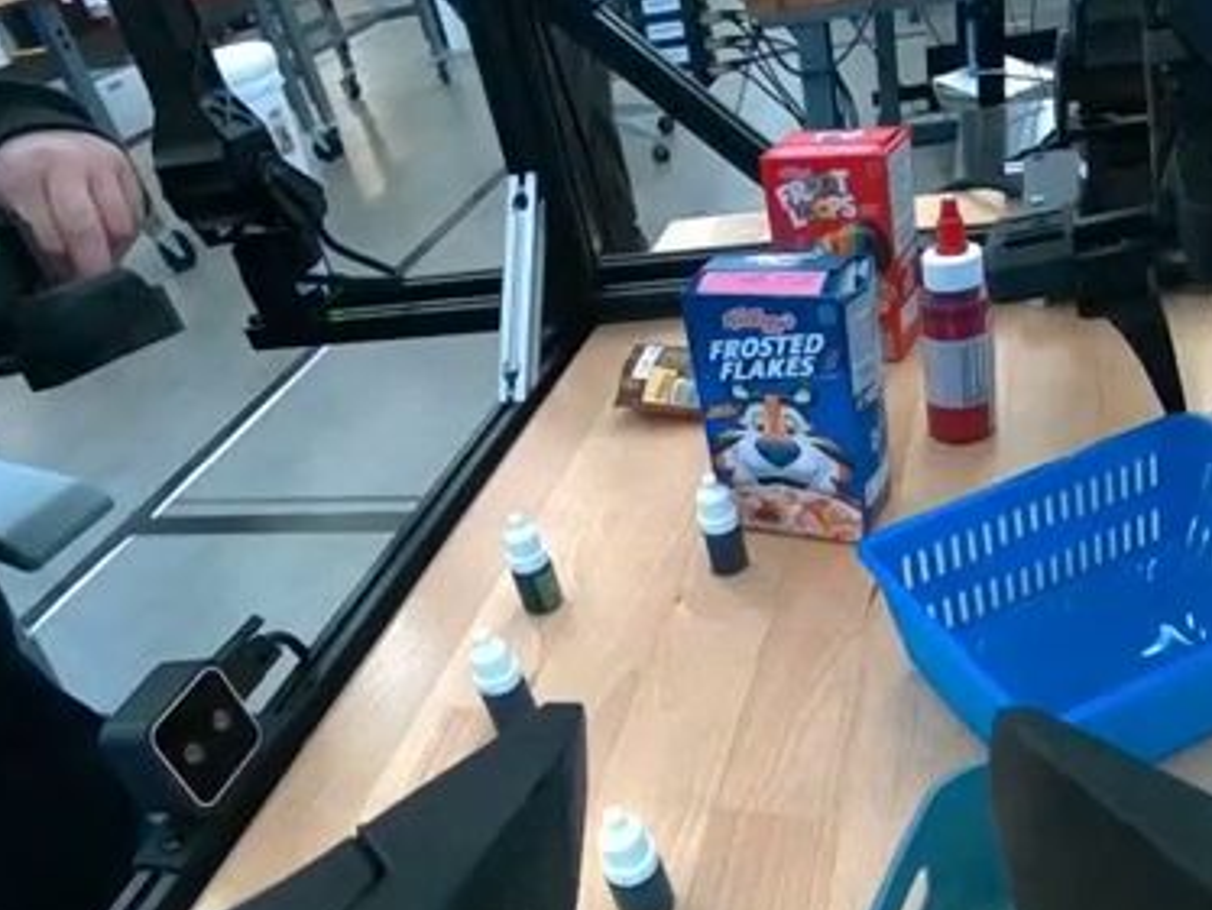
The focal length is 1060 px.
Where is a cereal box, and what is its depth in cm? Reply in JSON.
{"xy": [782, 306], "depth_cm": 42.5}
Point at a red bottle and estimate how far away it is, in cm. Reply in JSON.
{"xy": [954, 270], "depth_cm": 47.8}
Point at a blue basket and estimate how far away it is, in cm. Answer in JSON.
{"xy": [1142, 591], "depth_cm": 42.1}
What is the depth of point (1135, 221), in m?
0.39
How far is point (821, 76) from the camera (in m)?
1.82
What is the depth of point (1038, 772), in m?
0.09
